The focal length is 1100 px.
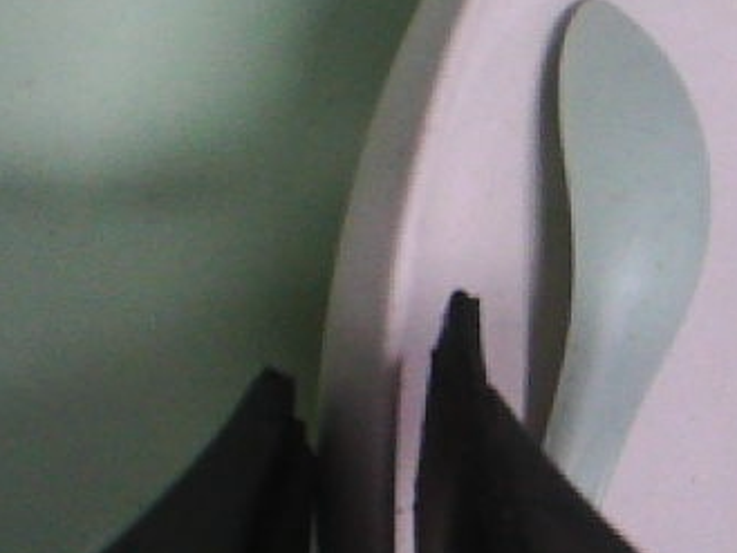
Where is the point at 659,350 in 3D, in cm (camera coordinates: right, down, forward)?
(5.1, 1.3, 19.2)

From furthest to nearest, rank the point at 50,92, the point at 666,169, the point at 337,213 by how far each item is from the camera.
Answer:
the point at 666,169 > the point at 337,213 > the point at 50,92

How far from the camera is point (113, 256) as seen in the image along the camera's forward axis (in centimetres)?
14.6

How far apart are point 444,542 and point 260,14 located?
8.2 cm

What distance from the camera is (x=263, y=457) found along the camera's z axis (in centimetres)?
10.4

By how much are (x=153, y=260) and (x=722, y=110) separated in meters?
0.130

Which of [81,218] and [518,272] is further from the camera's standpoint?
[518,272]

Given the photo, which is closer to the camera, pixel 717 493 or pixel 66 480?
pixel 66 480

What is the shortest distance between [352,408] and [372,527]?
1.3 cm

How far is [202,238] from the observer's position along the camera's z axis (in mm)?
154

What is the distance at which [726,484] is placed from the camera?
0.751 ft

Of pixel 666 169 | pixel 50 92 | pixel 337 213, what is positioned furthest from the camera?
pixel 666 169

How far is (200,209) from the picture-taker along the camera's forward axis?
15.4 cm

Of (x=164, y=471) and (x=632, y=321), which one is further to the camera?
(x=632, y=321)

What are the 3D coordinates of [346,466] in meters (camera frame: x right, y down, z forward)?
(-0.003, 0.022, 0.126)

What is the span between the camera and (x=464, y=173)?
175 mm

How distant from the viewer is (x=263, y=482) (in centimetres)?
10.0

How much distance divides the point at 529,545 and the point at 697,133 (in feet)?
0.438

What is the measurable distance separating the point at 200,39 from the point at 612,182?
0.252 ft

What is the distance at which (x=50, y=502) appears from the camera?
0.469ft

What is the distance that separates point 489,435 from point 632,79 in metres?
0.107

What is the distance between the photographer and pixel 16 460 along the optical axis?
14.0 centimetres

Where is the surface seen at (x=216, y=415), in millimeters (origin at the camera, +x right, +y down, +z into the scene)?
(-21, 20, 157)
